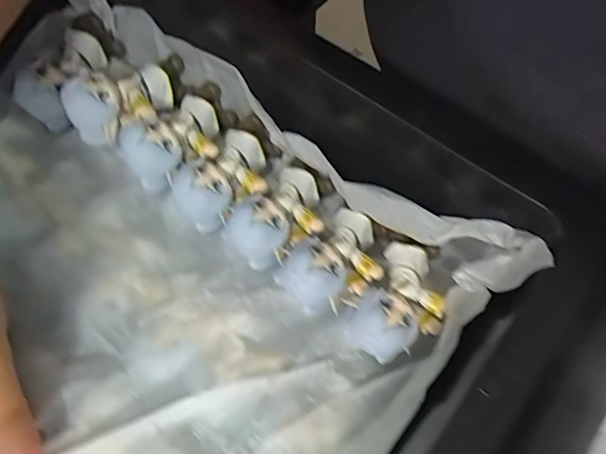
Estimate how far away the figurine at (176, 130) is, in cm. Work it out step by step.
Endpoints: (129, 167), (224, 113)
Physical span: about 5.6 cm
Span in pixels = sqrt((224 - 129)^2 + (167 - 113)^2) = 109 px
Focal length: about 460 px
Distance = focal length * physical span / span in pixels = 460 * 5.6 / 109 = 23.6 cm
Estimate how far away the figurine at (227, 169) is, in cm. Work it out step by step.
Endpoints: (265, 130), (182, 214)
Physical span: about 5.8 cm
Span in pixels = sqrt((265 - 182)^2 + (214 - 130)^2) = 118 px
Distance = focal length * physical span / span in pixels = 460 * 5.8 / 118 = 22.6 cm
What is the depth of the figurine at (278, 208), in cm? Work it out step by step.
Endpoints: (228, 246), (317, 174)
Physical span: about 5.5 cm
Span in pixels = sqrt((317 - 228)^2 + (246 - 174)^2) = 114 px
Distance = focal length * physical span / span in pixels = 460 * 5.5 / 114 = 22.2 cm
